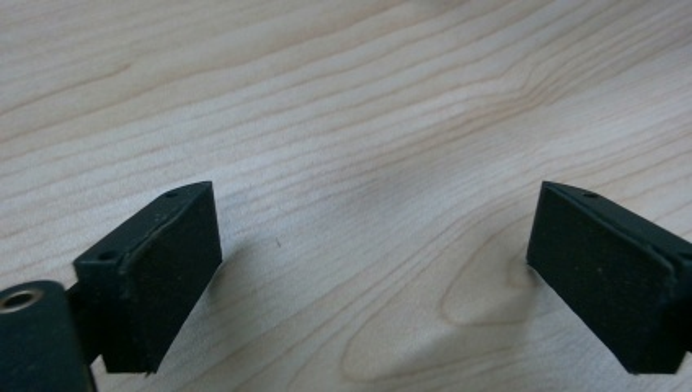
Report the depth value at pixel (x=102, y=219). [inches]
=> Roughly 4.2 inches
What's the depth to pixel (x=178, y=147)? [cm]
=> Roughly 11.7 centimeters
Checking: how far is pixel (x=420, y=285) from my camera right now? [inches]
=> Roughly 3.8 inches
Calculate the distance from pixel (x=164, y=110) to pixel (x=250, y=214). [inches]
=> Roughly 2.1 inches
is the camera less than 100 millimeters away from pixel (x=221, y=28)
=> No
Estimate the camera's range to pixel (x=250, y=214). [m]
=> Roughly 0.107 meters
